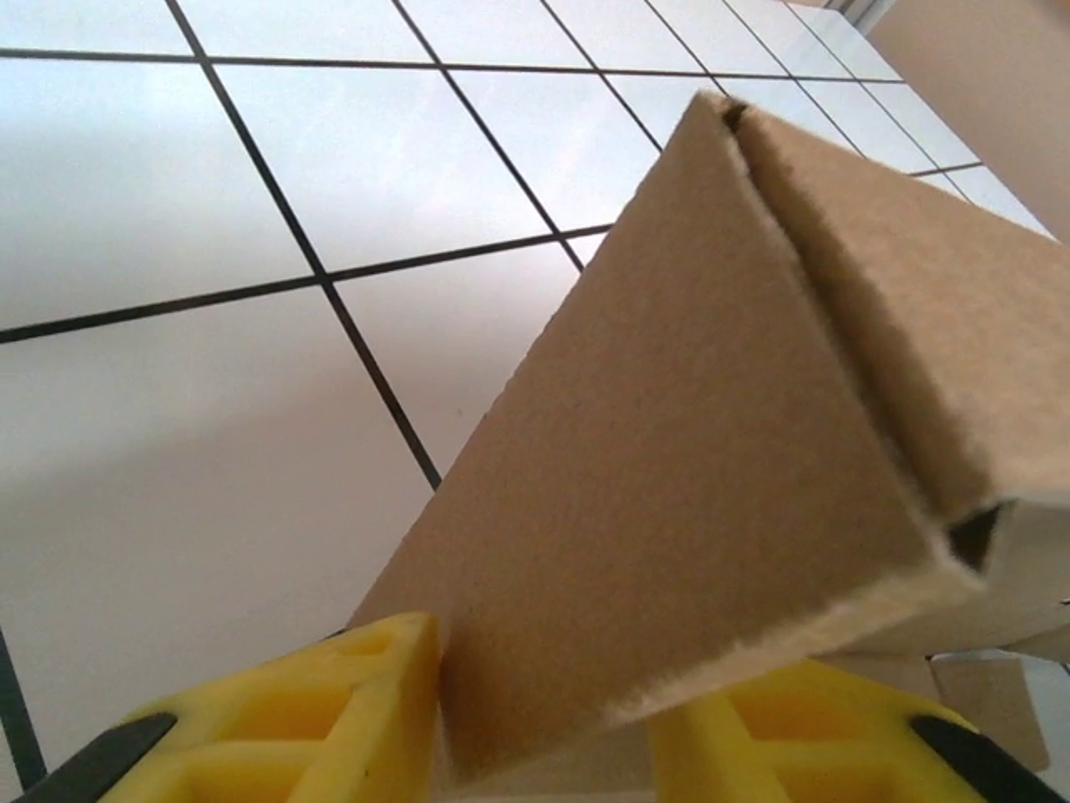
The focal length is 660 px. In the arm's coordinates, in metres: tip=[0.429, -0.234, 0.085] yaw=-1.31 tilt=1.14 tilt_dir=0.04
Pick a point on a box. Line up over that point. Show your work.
Box: pixel (778, 444)
Where the gripper would land: (541, 646)
Error right in the image ≈ -0.010 m (measured parallel to the ground, though from here the point appears right of the landing spot)
Error up in the image ≈ -0.003 m
Image right, in the arm's axes = (cos(yaw), sin(yaw)) = (cos(-1.31), sin(-1.31)) = (0.258, -0.966)
Image up, in the arm's axes = (-sin(yaw), cos(yaw)) = (0.966, 0.258)
Move = error right · image right + error up · image up = -0.010 · (0.258, -0.966) + (-0.003) · (0.966, 0.258) = (-0.005, 0.009) m
Goal = tip + move = (0.429, -0.234) + (-0.005, 0.009) = (0.424, -0.225) m
Length of the move = √((-0.005)² + 0.009²) = 0.010 m
Lined up before moving (within 0.02 m)? 0.010 < 0.02, so yes
